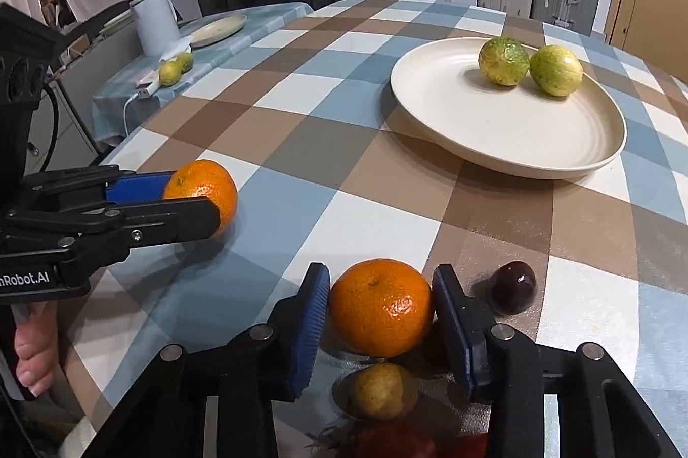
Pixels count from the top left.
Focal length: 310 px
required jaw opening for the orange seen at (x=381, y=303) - 3.9 cm
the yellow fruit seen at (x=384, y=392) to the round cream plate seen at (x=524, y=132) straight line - 20.3 cm
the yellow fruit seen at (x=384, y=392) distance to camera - 9.7 cm
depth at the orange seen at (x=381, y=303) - 10.6 cm
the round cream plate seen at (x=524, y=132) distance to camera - 21.7 cm
